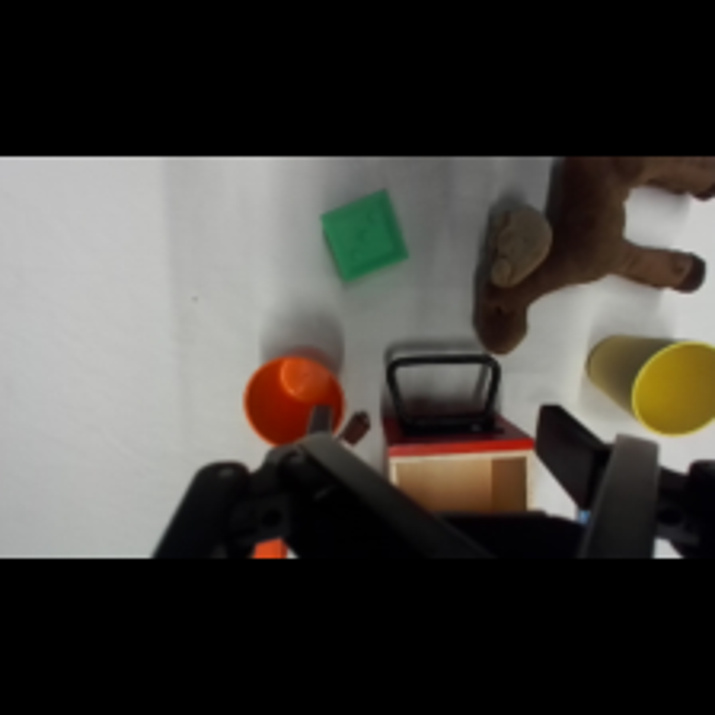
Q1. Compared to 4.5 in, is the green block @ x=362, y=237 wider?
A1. Nope

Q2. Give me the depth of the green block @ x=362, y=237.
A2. 0.31 m

